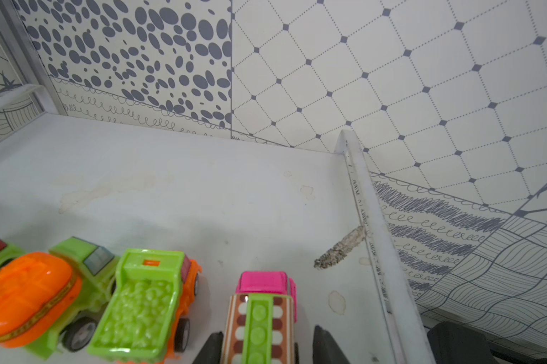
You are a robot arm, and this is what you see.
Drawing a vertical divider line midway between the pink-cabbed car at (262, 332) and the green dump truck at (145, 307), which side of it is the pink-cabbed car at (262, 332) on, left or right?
Right
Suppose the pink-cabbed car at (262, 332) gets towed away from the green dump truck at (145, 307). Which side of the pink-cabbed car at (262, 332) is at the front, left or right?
Right
